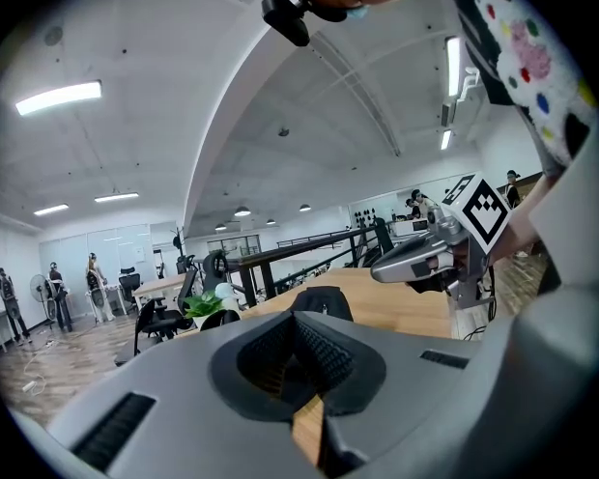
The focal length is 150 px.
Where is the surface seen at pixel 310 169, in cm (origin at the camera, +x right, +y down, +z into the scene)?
(46.9, -291.4, 569.9)

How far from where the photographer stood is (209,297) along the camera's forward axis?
0.563 meters

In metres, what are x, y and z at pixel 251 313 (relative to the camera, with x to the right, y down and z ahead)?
(-0.253, 0.395, 0.706)

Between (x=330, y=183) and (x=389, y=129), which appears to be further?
(x=330, y=183)

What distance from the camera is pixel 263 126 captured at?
2.907 meters

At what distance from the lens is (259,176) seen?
5.291 m

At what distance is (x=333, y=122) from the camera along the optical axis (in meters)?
3.116

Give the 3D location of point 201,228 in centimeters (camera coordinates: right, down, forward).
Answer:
(-456.1, -52.1, 600.5)

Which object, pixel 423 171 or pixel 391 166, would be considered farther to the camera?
pixel 391 166

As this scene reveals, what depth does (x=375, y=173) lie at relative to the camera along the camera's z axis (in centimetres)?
590.7

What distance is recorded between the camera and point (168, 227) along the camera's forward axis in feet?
13.766

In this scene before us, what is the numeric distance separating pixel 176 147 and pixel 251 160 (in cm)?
223.6

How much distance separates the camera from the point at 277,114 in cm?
260.9

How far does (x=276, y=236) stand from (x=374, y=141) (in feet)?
18.460

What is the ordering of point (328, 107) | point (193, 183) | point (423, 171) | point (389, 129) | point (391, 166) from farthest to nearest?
1. point (391, 166)
2. point (423, 171)
3. point (389, 129)
4. point (328, 107)
5. point (193, 183)

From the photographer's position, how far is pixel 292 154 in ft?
14.371

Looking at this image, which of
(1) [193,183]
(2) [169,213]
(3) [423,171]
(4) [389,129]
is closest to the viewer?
(1) [193,183]

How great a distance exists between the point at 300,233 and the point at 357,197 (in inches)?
125.67

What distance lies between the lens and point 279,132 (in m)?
2.291

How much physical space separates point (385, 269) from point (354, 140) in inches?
208.40

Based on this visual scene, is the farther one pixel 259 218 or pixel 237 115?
pixel 259 218

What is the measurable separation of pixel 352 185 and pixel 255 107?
5445 mm

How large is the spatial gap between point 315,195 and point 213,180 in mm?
4490
